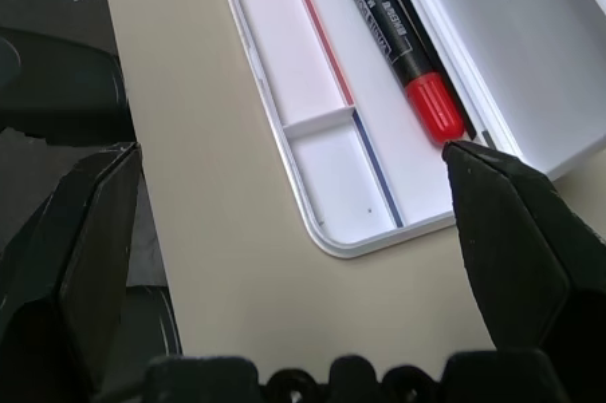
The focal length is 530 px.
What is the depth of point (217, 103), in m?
0.267
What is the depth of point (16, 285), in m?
0.077
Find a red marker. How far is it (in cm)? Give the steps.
Position in the image: (384, 14)
Edge pixels: (379, 48), (412, 30)
Span in pixels = √((412 - 379)² + (48 - 30)²) = 38 px
Physical span ≈ 1.8 cm
Depth = focal length × physical span / span in pixels = 530 × 1.8 / 38 = 25.1 cm
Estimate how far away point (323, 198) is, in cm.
24.2
